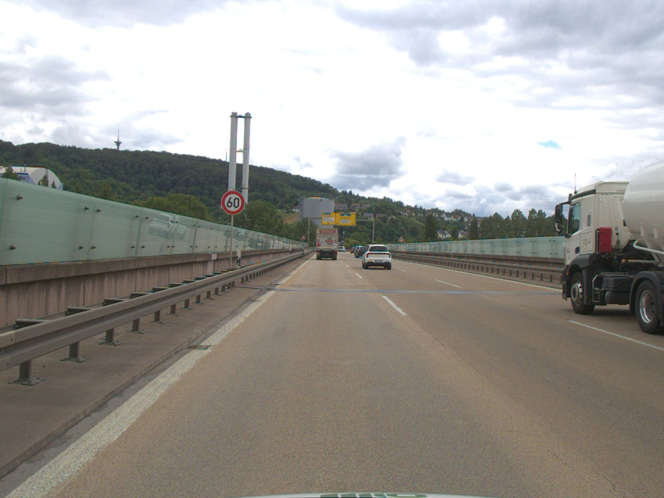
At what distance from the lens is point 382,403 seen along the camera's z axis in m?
6.73

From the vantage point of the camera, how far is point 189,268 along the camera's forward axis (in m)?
19.4

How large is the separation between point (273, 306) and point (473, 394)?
34.0 ft

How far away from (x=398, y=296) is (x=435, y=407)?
566 inches

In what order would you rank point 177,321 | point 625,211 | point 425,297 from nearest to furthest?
1. point 177,321
2. point 625,211
3. point 425,297

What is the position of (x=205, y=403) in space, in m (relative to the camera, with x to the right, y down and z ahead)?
(-1.25, 1.45, 6.60)

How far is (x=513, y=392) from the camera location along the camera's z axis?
7271 millimetres

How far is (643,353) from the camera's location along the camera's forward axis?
33.1 ft

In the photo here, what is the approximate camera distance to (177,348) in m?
9.59

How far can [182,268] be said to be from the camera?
60.6 feet

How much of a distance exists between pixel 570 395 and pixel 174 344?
562cm

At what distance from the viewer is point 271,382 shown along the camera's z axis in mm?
7623

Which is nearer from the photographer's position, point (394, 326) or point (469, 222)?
point (394, 326)

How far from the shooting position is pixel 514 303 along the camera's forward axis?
18954 mm

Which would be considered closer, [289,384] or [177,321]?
[289,384]

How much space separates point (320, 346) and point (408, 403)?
390cm

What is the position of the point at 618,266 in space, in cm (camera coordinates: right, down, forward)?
(611, 35, 1420)

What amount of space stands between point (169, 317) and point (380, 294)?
1004 centimetres

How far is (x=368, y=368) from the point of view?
8.63 meters

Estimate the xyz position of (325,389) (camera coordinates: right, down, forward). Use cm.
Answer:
(-7, 146, 731)

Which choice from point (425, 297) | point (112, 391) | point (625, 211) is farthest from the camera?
point (425, 297)

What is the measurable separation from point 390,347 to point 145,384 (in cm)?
422
